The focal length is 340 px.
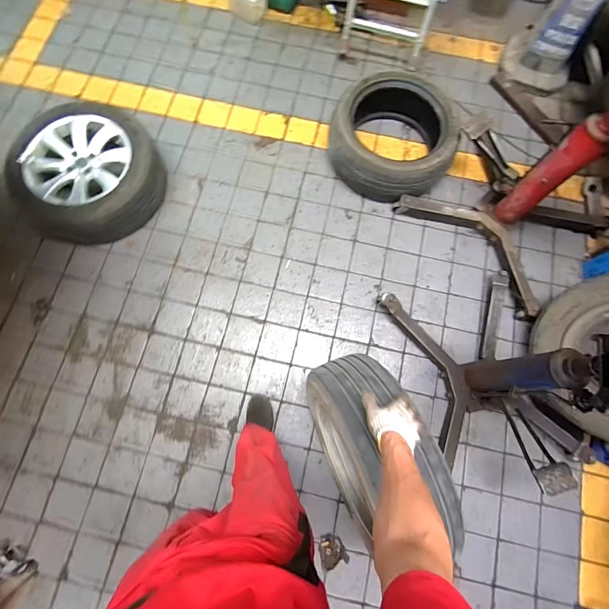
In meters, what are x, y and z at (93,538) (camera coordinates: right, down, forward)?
(-0.789, 0.875, 1.267)

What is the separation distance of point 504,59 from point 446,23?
0.468 m

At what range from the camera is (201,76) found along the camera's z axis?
1812 mm

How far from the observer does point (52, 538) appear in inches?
49.64

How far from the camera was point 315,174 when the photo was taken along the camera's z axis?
1.671 metres

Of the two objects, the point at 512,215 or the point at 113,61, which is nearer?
the point at 512,215

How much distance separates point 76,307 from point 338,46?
1877 millimetres

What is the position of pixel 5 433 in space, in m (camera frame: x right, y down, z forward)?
(-1.197, 0.519, 1.355)

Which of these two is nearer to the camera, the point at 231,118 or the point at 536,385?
the point at 536,385

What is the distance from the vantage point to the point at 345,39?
1.778 meters

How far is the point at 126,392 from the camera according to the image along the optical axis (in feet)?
4.607

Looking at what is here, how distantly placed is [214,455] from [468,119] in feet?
5.764

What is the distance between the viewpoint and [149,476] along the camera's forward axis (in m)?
1.326

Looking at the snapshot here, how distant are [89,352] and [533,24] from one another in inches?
109.33

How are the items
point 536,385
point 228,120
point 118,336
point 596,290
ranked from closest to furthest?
point 536,385
point 596,290
point 118,336
point 228,120

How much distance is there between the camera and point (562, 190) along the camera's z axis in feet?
5.508

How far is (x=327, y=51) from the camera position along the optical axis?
1.844m

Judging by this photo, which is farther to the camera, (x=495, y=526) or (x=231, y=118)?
(x=231, y=118)

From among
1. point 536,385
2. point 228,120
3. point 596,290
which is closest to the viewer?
point 536,385

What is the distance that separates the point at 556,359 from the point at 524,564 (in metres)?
0.895

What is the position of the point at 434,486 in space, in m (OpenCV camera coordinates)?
(0.295, 0.412, 0.766)

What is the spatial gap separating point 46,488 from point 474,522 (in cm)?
166.2

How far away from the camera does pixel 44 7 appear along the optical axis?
1.895 metres
